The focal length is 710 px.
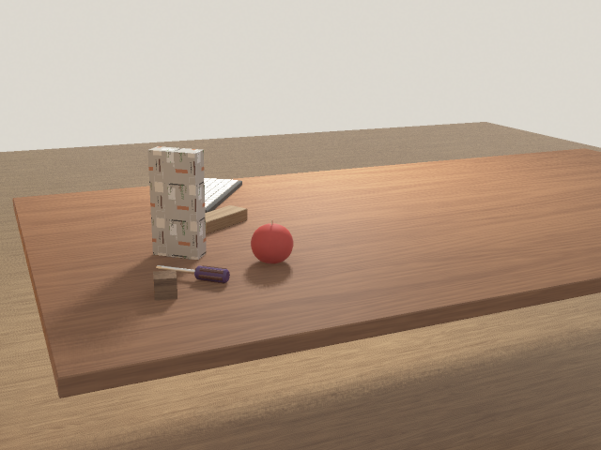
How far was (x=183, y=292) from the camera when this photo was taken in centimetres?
117.6

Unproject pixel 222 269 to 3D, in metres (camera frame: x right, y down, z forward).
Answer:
(-0.134, 0.076, 1.213)

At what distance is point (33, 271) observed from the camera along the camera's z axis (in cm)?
126.2

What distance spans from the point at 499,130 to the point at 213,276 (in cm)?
601.7

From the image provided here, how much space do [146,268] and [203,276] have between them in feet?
0.43

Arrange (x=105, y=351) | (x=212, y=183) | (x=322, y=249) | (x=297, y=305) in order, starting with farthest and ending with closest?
(x=212, y=183)
(x=322, y=249)
(x=297, y=305)
(x=105, y=351)

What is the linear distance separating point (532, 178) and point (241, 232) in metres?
0.95

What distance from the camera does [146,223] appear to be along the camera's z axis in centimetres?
154.9

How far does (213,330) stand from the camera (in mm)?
1041

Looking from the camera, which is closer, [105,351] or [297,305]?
[105,351]

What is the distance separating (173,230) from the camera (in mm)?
1326

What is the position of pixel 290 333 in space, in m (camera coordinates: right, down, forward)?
(-0.014, 0.158, 1.035)

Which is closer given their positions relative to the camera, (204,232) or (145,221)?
(204,232)

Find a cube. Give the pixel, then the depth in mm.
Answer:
(165,285), 1140 mm

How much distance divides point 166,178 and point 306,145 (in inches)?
183.24

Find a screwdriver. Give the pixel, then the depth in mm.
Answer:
(203, 273), 1215 mm

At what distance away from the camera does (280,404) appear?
2.04 metres

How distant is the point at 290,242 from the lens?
129.6cm

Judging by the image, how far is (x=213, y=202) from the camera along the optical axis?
1.68m
